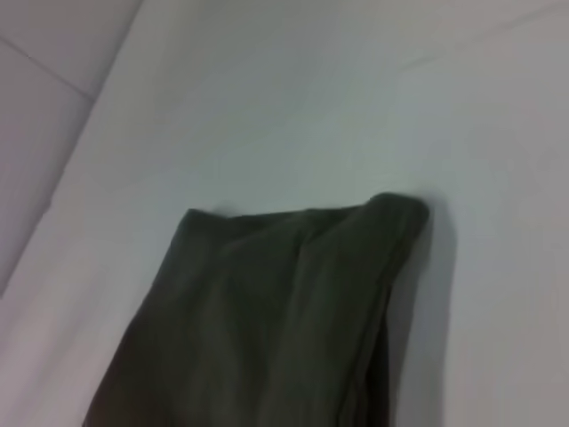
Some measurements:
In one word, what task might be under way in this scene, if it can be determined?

Unclear

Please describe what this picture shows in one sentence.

The picture shows a piece of dark green fabric lying on a plain, pale surface.

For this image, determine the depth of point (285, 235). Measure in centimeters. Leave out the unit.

39.2

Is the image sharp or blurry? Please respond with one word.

Blurry

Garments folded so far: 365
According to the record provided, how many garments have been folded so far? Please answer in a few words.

365 garments

